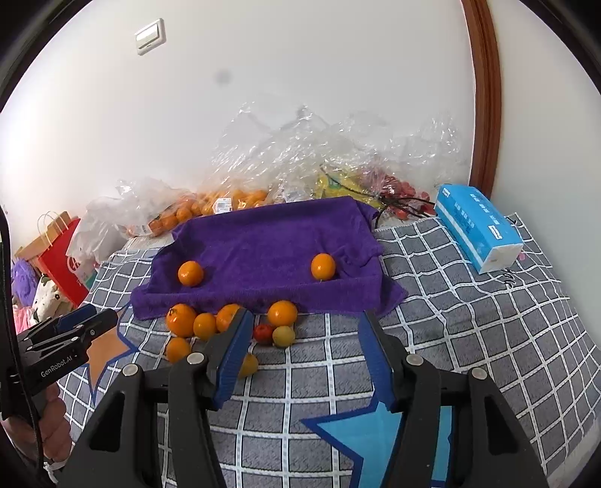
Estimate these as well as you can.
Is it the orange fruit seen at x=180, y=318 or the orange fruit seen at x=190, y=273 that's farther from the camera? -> orange fruit seen at x=190, y=273
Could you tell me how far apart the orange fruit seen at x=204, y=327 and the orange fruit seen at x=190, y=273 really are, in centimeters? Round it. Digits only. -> 10
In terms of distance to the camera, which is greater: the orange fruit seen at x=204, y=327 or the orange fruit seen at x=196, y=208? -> orange fruit seen at x=196, y=208
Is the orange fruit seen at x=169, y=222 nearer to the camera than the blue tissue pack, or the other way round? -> blue tissue pack
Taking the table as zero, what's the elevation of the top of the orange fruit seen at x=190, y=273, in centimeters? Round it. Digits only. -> 3
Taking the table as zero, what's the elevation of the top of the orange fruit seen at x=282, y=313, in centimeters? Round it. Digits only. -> 2
